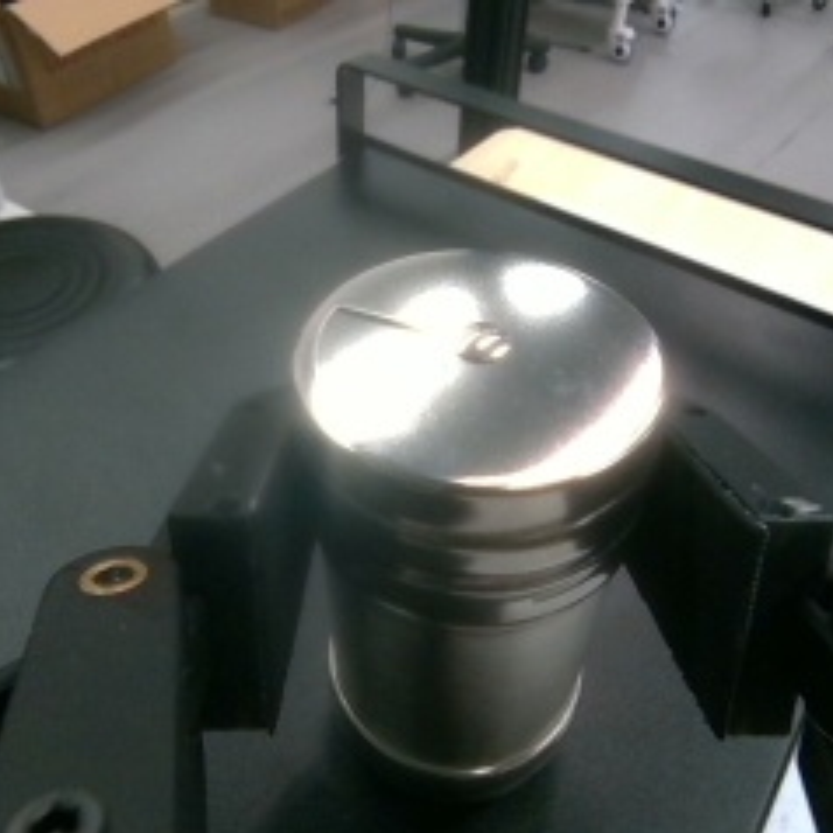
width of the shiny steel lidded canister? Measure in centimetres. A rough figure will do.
approx. 3cm

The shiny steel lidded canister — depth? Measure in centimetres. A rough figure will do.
approx. 6cm

